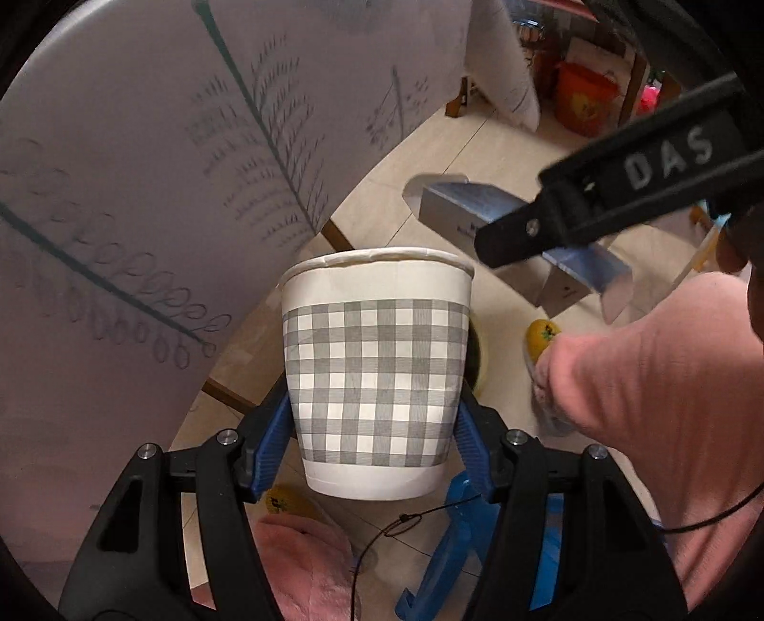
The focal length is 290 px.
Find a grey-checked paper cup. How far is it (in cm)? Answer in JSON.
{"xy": [375, 363], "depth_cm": 9.1}
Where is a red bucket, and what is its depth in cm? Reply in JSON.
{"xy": [585, 96], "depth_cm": 79.5}
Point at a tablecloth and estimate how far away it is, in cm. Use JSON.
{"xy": [143, 167], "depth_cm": 5.9}
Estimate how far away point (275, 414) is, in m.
0.087
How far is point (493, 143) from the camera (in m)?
1.033
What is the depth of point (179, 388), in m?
0.106
